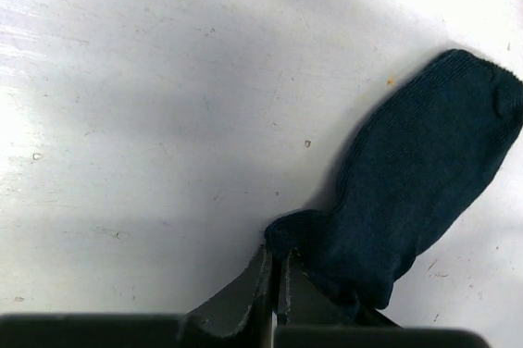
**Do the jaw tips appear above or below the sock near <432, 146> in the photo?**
below

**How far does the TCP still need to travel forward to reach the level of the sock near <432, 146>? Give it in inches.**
1.9 inches

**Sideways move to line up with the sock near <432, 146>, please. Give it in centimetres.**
right: 6.9 centimetres

